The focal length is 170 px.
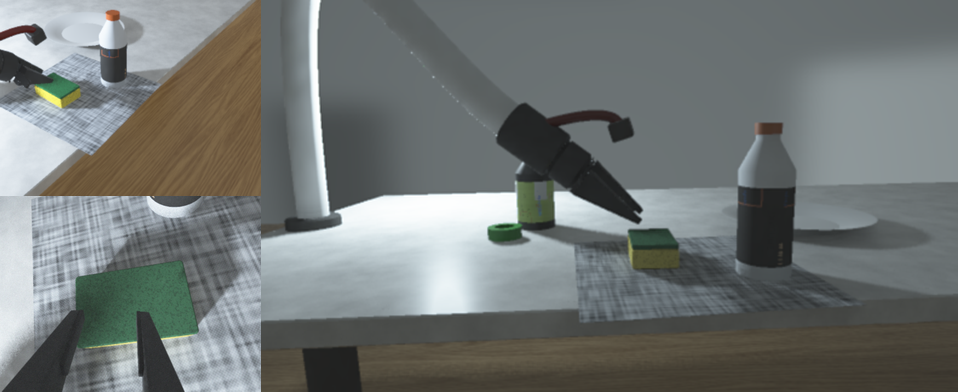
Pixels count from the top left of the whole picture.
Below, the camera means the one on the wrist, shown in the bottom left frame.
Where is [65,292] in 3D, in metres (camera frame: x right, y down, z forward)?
(-0.067, -0.001, 0.175)

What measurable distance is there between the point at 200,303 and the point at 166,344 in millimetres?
48

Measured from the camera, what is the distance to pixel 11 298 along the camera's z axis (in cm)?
18.1

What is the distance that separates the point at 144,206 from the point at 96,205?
0.192ft

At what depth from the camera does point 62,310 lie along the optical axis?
0.555 ft

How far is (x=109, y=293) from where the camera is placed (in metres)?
0.135

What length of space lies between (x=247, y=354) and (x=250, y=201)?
156 mm

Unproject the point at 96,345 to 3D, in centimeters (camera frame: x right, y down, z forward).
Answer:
(-2.5, 3.8, 12.5)

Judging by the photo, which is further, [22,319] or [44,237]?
[44,237]

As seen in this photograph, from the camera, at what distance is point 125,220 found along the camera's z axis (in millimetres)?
193

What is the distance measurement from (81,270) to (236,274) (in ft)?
0.500

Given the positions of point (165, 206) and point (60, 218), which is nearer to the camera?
point (165, 206)

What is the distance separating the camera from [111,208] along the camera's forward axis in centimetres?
20.0

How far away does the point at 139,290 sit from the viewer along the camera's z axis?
0.435 feet

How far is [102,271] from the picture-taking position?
6.96 inches

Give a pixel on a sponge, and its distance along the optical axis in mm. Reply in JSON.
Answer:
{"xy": [131, 294], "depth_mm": 132}

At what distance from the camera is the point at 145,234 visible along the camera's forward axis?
18.4cm

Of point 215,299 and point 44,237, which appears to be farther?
point 44,237
